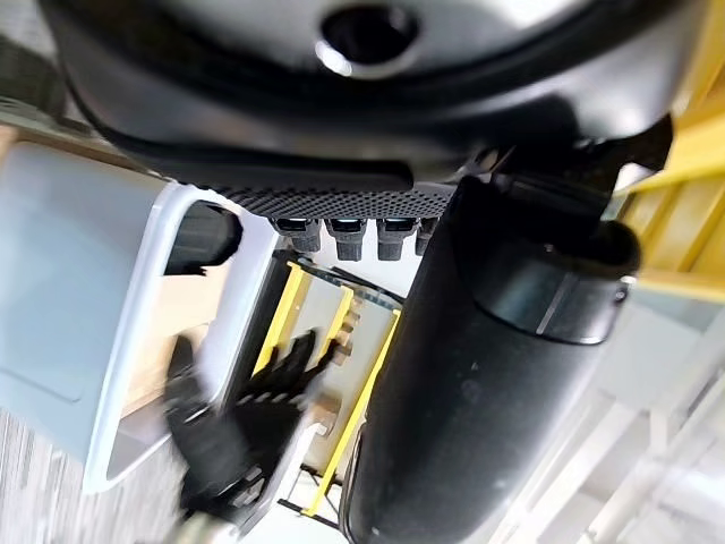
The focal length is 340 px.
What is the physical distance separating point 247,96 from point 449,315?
4.7cm

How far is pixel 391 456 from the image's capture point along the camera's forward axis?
0.264 feet

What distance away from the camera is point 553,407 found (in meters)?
0.065

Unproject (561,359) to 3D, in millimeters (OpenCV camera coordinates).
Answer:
(32, 13, 60)

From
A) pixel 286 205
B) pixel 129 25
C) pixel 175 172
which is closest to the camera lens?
pixel 129 25

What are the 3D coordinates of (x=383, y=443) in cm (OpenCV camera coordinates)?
(0.1, 3.8, 8.2)

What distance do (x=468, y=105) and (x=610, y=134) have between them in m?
0.022

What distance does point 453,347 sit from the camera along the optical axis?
0.064 m

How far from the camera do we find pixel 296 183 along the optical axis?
0.064 metres

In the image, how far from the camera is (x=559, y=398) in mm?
64

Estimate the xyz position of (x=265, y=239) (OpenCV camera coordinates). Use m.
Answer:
(-0.262, -0.105, 0.788)

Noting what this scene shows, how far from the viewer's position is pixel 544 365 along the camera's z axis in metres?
0.061

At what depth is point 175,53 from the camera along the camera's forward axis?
0.042 metres

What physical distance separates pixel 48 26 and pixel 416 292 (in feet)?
0.220

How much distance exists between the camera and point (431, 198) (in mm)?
75

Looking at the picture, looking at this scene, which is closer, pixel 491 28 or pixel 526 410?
pixel 491 28

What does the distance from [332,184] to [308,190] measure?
1.2 centimetres

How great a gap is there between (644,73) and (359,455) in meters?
0.099

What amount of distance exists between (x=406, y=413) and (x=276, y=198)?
0.189 ft

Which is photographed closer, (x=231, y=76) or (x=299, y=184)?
(x=231, y=76)

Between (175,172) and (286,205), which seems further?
(286,205)

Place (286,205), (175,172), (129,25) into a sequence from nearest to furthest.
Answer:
1. (129,25)
2. (175,172)
3. (286,205)

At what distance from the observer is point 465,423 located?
0.068m
